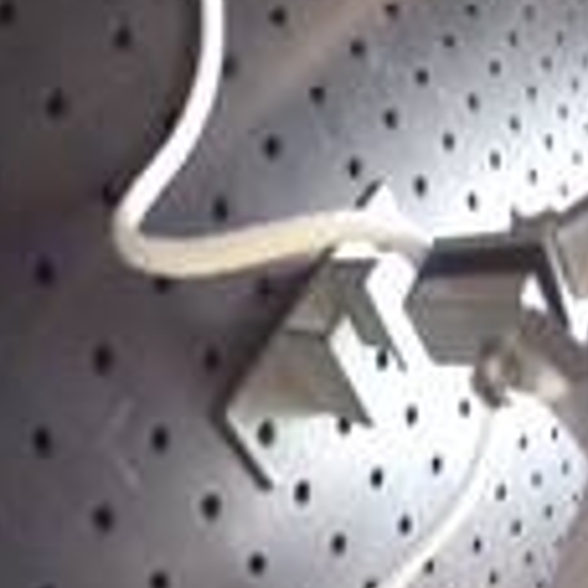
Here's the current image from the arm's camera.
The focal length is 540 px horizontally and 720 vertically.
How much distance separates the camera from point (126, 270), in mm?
149

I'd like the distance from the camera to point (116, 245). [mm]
133

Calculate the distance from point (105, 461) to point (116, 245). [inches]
1.9

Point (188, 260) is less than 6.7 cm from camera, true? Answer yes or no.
No.

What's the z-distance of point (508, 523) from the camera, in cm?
26.0

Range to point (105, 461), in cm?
14.6

